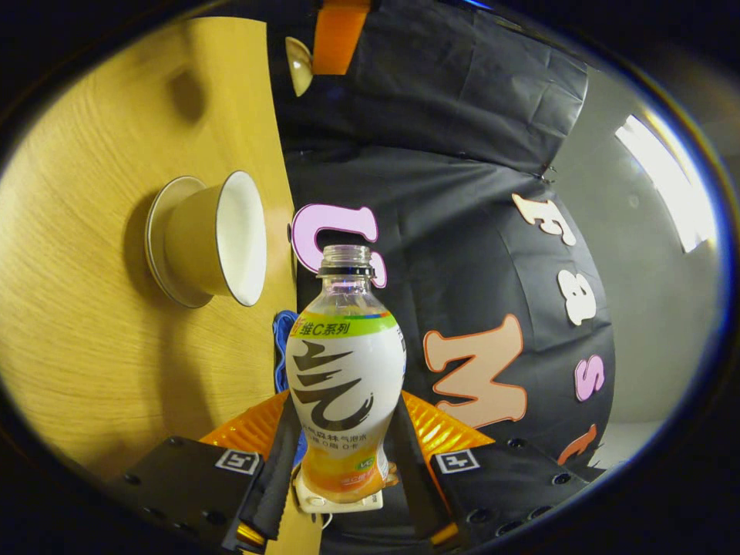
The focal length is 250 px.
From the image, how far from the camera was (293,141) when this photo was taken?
874mm

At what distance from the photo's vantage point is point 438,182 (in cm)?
97.2

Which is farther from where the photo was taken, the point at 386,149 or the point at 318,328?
the point at 386,149

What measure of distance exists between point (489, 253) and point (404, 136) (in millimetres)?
677

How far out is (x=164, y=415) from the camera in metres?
0.09

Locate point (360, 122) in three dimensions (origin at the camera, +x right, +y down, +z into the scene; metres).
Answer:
(-0.023, -0.732, 0.835)

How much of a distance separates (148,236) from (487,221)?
3.439 ft

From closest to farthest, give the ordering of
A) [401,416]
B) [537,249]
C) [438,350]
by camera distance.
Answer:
[401,416] < [438,350] < [537,249]

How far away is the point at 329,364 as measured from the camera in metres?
0.09

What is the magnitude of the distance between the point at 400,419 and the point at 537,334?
0.81m

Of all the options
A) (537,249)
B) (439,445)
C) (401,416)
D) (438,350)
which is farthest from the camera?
(537,249)

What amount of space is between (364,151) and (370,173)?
139 millimetres

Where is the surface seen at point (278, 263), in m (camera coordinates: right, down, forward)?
(-0.210, -0.038, 0.539)

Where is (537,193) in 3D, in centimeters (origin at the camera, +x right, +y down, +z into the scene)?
(92.9, -52.4, 104.1)

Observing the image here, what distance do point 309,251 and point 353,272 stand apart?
2.072 ft

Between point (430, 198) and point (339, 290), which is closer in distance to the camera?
point (339, 290)

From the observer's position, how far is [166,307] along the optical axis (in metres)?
0.13

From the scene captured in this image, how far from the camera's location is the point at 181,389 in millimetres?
123

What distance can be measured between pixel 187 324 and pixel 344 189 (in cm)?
87.8

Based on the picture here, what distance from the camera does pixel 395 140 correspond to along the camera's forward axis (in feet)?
3.10

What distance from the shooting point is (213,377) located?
0.18 meters

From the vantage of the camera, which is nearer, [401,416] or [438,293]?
[401,416]

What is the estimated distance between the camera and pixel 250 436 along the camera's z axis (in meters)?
0.07
